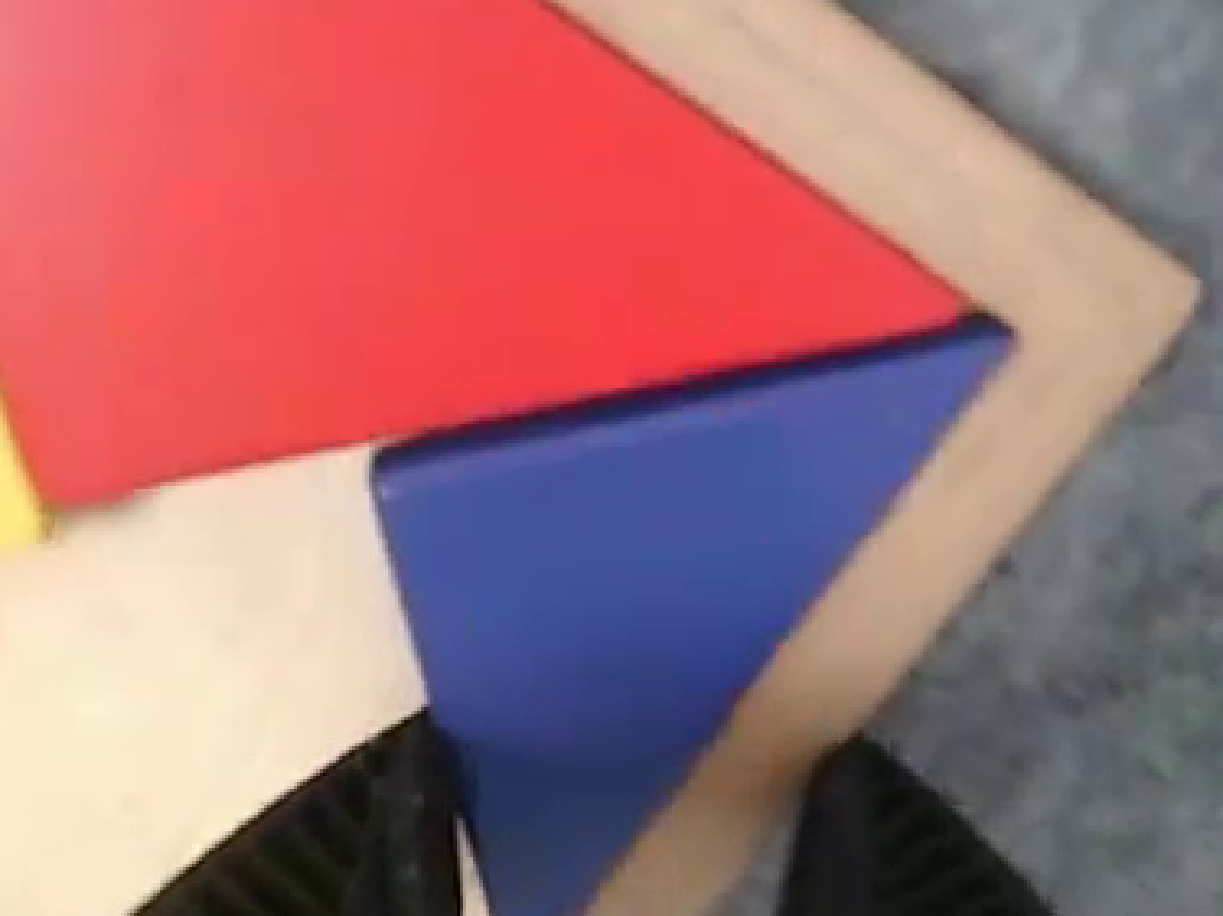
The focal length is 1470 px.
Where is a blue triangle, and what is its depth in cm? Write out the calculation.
Location: (644, 549)
Opposite edges: (464, 431), (766, 660)
Span in the image = √((766 - 464)² + (660 - 431)²) = 379 px
Actual span ≈ 3.1 cm
Distance from the camera = focal length · actual span / span in the image = 1470 · 3.1 / 379 = 12.0 cm
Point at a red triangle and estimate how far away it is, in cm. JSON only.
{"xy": [321, 154], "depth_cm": 10.6}
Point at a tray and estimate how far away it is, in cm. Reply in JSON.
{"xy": [1084, 311], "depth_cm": 11.2}
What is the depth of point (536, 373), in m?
0.112
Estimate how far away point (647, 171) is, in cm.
10.7
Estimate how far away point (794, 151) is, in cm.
10.7
